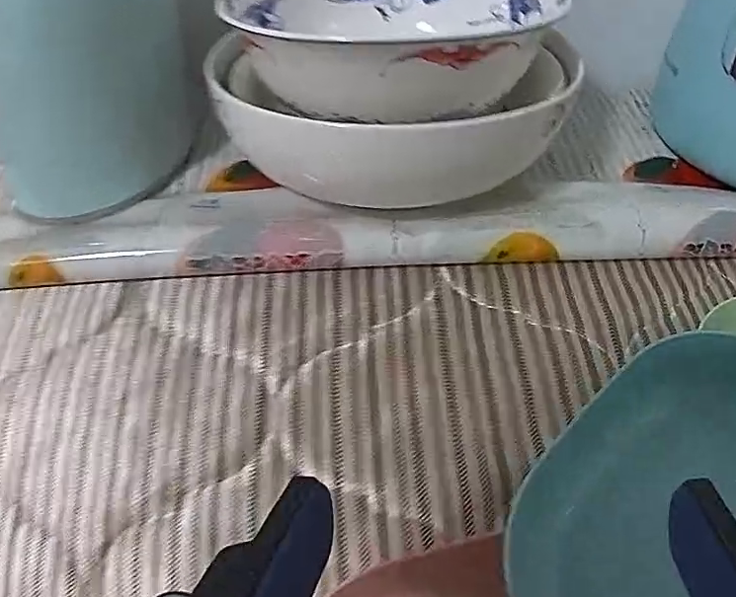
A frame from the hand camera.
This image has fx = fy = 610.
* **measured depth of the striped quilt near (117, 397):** 253 millimetres.
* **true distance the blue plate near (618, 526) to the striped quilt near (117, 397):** 210 millimetres.
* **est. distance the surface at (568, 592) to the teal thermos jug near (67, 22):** 316 millimetres.
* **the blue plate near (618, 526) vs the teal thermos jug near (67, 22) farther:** The teal thermos jug.
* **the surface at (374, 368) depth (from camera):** 259 millimetres.
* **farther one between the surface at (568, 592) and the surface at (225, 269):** The surface at (225, 269).
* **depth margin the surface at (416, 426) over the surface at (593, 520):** 73 millimetres.
